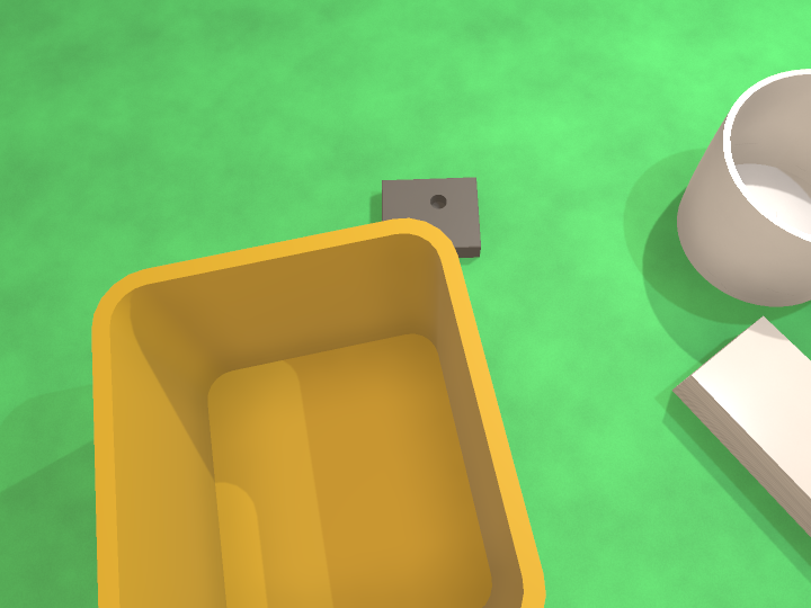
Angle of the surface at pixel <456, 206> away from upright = 90 deg
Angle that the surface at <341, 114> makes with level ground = 0 deg
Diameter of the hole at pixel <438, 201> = 1 cm
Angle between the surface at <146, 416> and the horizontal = 90 deg
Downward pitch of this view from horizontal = 68 deg
